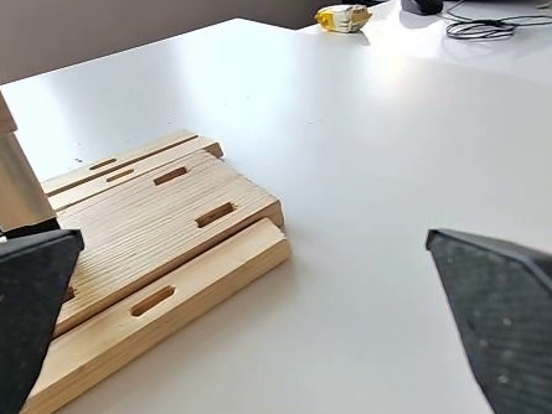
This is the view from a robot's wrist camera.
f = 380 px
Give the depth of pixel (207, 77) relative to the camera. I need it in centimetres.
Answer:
About 65.2 centimetres
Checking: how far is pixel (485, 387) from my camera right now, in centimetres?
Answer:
About 7.3 centimetres
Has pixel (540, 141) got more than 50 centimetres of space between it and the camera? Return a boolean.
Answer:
False
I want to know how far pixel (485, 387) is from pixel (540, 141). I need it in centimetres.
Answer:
About 38.9 centimetres
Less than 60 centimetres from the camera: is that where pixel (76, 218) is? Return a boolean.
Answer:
True
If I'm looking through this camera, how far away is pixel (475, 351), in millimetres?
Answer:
About 76 millimetres
